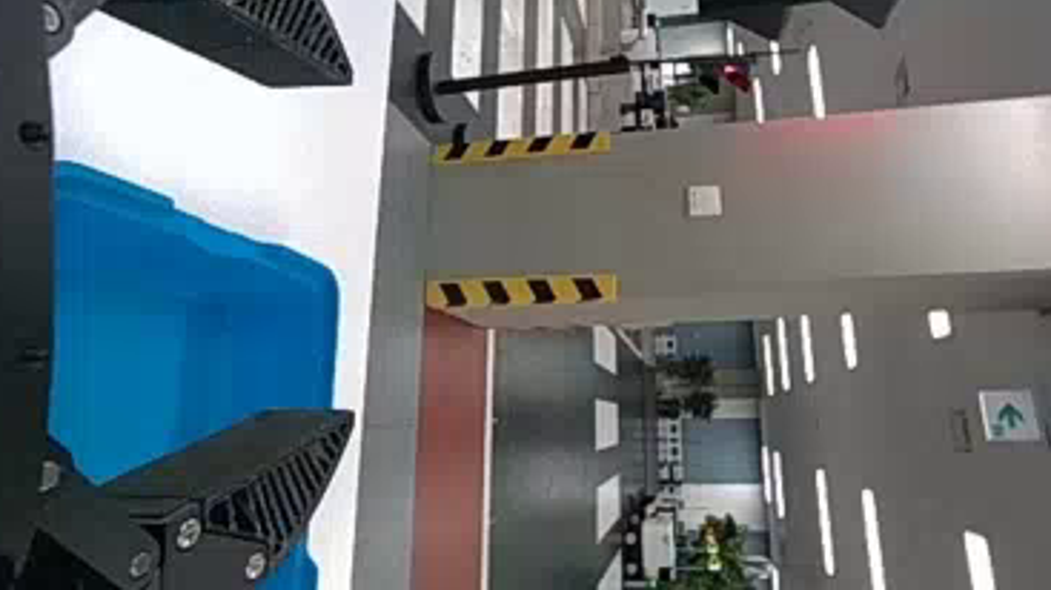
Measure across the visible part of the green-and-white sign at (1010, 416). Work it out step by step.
Physical span ≈ 23.3 cm
Edges: (1010, 390), (1010, 439)
Span in pixels = 439 − 390 = 49 px
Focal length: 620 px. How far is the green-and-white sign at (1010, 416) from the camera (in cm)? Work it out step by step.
Depth = focal length × physical span ÷ span in pixels = 620 × 23.3 ÷ 49 = 294.8 cm
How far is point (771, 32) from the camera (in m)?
2.138
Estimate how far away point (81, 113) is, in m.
0.345
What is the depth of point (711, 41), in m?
8.872
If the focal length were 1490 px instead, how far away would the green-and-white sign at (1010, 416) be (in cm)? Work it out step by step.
Depth = focal length × physical span ÷ span in pixels = 1490 × 23.3 ÷ 49 = 708.5 cm
